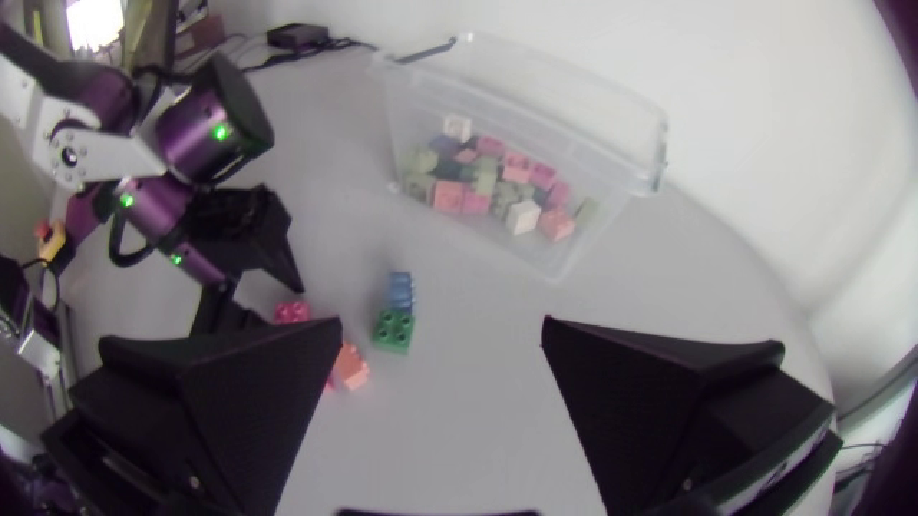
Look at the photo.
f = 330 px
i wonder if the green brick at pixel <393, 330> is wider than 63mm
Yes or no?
no
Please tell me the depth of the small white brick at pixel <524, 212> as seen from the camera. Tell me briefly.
302mm.
